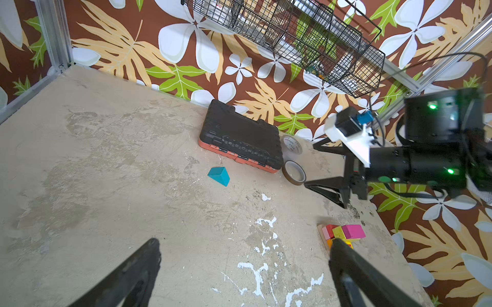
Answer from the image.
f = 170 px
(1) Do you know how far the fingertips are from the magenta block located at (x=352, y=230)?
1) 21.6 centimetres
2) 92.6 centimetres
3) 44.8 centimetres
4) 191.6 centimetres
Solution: 3) 44.8 centimetres
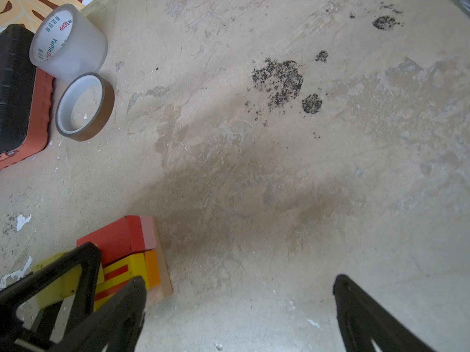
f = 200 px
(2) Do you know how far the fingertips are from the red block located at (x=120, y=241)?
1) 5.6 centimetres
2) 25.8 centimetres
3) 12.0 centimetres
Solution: 3) 12.0 centimetres
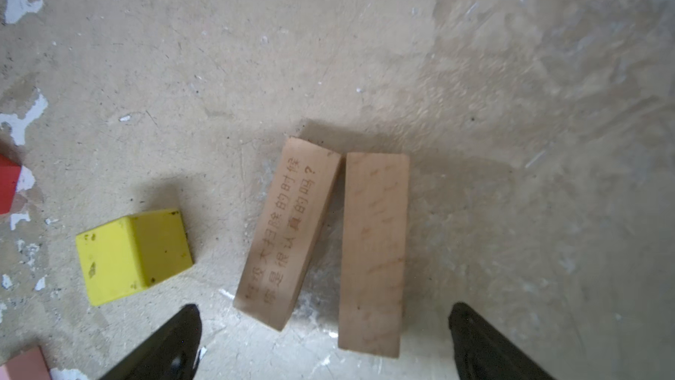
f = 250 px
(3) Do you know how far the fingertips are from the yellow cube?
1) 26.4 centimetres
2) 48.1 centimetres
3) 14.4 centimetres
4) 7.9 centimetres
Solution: 4) 7.9 centimetres
